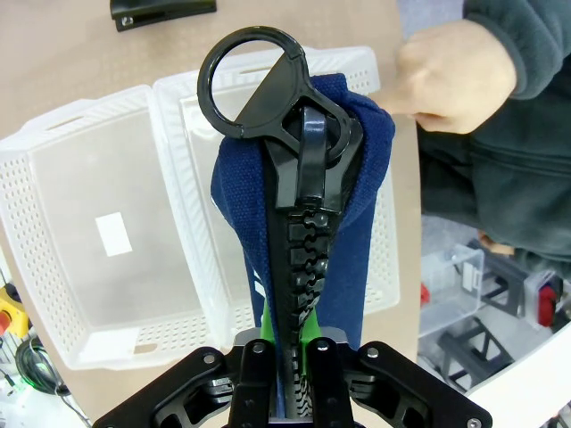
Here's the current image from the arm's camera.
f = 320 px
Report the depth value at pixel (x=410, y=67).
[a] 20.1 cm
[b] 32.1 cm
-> [a] 20.1 cm
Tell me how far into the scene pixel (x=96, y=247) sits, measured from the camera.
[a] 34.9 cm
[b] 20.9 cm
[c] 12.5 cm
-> [a] 34.9 cm
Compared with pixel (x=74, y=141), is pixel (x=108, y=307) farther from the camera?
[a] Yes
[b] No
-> [a] Yes
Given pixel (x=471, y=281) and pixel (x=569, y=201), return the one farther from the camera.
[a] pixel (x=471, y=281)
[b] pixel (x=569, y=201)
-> [a] pixel (x=471, y=281)
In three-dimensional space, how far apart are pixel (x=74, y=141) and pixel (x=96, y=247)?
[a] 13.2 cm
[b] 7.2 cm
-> [a] 13.2 cm
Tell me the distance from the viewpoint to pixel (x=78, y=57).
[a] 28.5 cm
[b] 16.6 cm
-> [a] 28.5 cm
